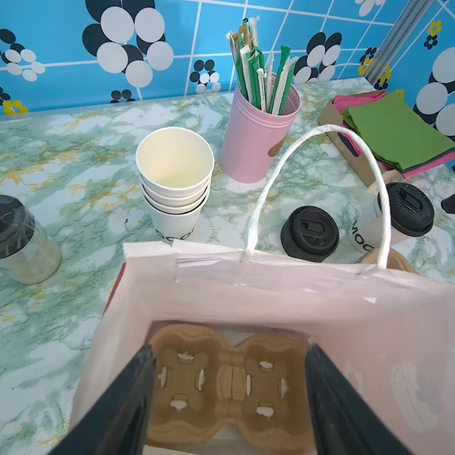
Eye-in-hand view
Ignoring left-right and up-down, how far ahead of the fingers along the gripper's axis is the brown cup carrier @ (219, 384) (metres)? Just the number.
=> 0.118
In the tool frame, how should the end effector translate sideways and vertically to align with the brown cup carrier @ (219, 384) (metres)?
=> left: 0.009 / down: 0.213
